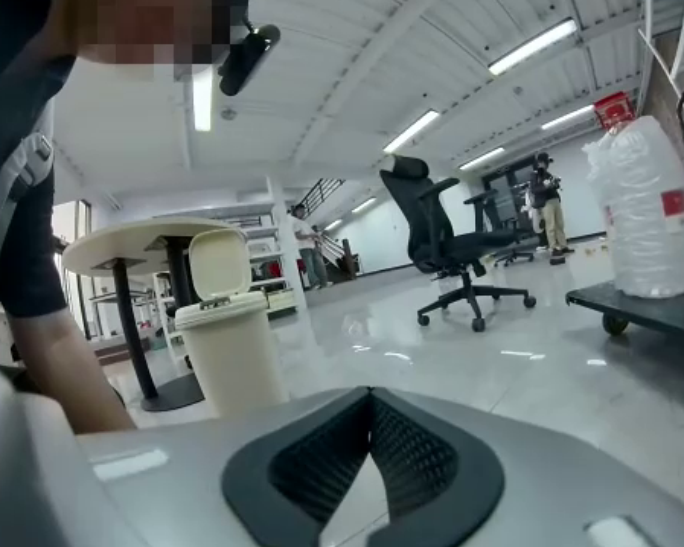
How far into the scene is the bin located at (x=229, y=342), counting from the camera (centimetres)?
~47.6 cm.
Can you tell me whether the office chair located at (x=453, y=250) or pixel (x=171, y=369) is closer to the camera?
The office chair located at (x=453, y=250).
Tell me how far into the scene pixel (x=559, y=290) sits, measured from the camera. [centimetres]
~110.7 cm.
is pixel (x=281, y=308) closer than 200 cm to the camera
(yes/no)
No.
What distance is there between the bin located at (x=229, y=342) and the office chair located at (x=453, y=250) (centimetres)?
~100.9 cm.
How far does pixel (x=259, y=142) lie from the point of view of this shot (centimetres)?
~350.6 cm.
